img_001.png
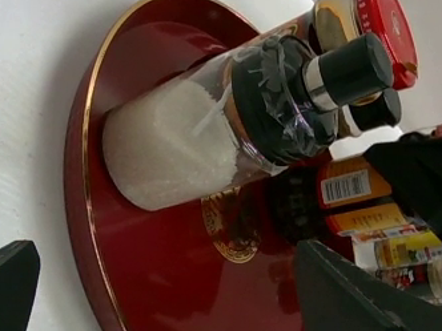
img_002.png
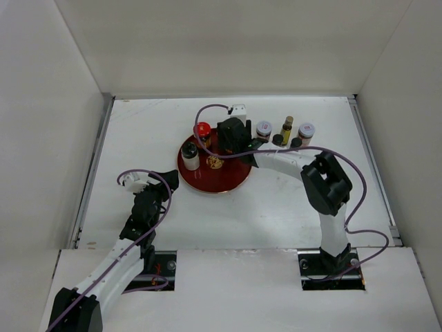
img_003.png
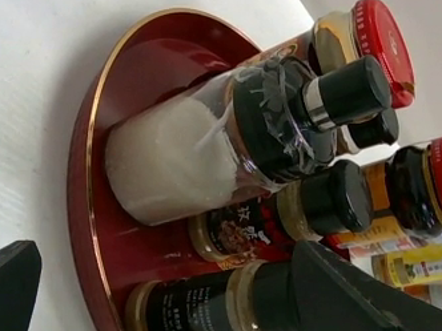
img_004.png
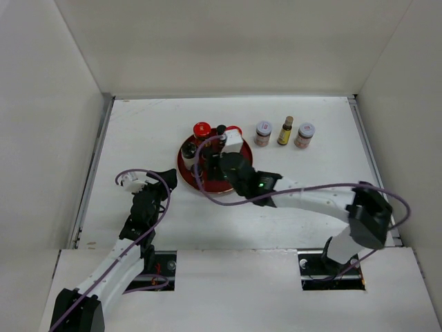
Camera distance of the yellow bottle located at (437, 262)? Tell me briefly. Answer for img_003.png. Looks like 54.6cm.
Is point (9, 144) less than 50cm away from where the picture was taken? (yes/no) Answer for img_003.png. Yes
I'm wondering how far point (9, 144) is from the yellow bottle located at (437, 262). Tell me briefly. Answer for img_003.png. Best guess: 45.8cm.
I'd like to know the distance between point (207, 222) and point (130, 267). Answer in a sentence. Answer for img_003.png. I'd say 6.0cm.
